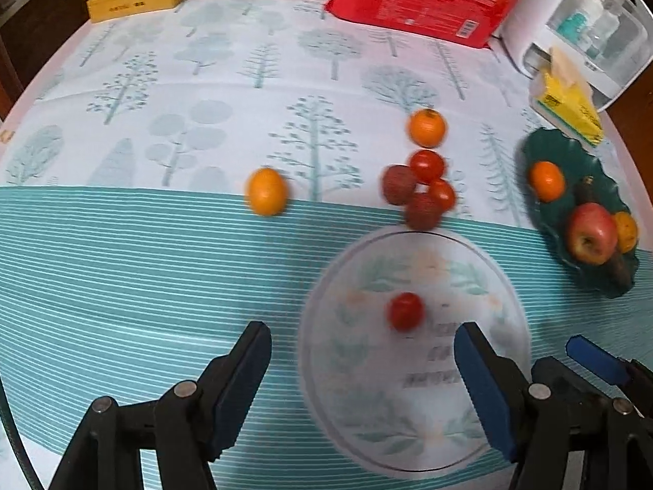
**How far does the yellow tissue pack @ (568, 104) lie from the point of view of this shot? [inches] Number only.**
14.5

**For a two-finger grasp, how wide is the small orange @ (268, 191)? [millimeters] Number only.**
33

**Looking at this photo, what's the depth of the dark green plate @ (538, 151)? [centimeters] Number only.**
33.8

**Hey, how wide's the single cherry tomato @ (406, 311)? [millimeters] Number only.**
28

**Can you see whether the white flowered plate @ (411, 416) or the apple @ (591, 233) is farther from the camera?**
apple

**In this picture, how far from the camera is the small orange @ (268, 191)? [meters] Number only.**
0.212

